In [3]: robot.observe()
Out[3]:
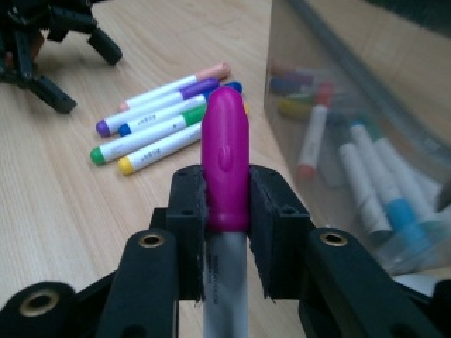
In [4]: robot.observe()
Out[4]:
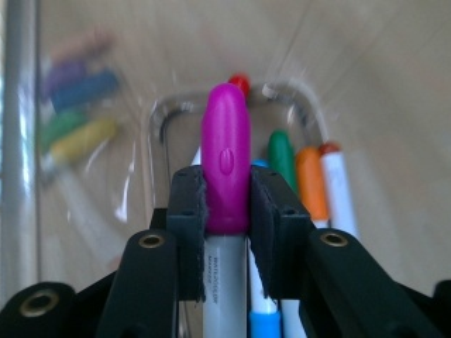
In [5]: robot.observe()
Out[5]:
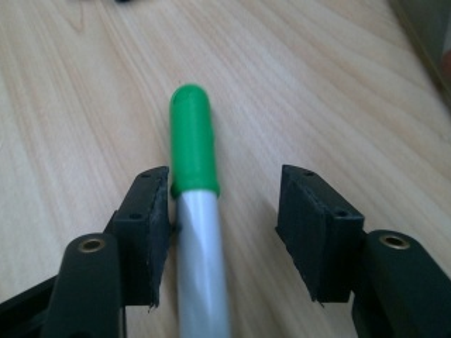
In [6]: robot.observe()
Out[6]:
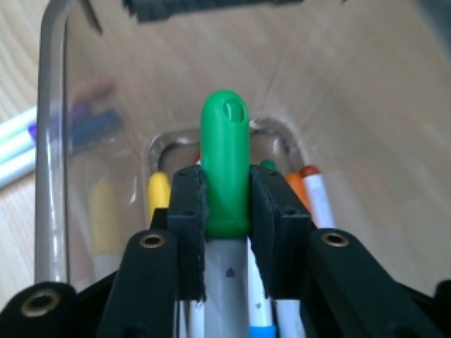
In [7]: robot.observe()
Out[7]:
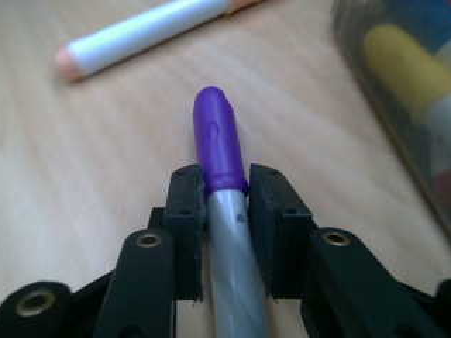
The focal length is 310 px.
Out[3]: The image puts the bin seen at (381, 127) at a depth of 13 centimeters.
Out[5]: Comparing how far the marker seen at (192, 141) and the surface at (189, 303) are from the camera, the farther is the marker seen at (192, 141).
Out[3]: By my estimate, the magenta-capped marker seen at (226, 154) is 11 centimeters from the camera.
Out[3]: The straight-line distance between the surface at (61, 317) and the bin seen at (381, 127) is 12 centimeters.
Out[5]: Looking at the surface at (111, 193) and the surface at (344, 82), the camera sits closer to the surface at (111, 193).
